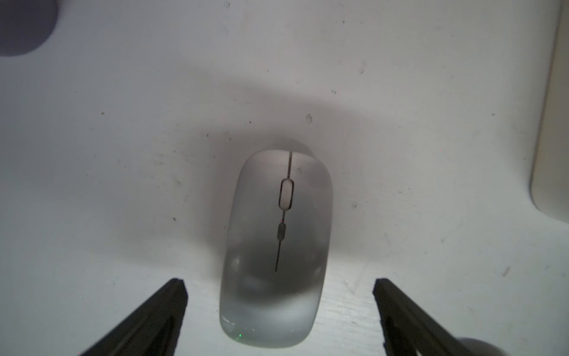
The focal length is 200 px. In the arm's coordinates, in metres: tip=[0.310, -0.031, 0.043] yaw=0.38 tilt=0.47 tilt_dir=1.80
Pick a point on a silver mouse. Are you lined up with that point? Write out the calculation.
Silver mouse: pixel (277, 241)
Spot straight below the gripper: (280, 280)
Error right in the picture ~ -0.001 m
Error up in the picture ~ 0.018 m
Picture right, in the arm's axes = (cos(yaw), sin(yaw)) = (cos(0.38), sin(0.38)) = (0.929, 0.371)
Picture up, in the arm's axes = (-sin(yaw), cos(yaw)) = (-0.371, 0.929)
Move = error right * picture right + error up * picture up = -0.001 * (0.929, 0.371) + 0.018 * (-0.371, 0.929) = (-0.008, 0.016) m
New position = tip + move = (0.310, -0.031) + (-0.008, 0.016) = (0.302, -0.015) m
Length of the move = sqrt((-0.008)**2 + 0.016**2) = 0.018 m
Lined up (within 0.02 m)? 0.018 < 0.02, so yes
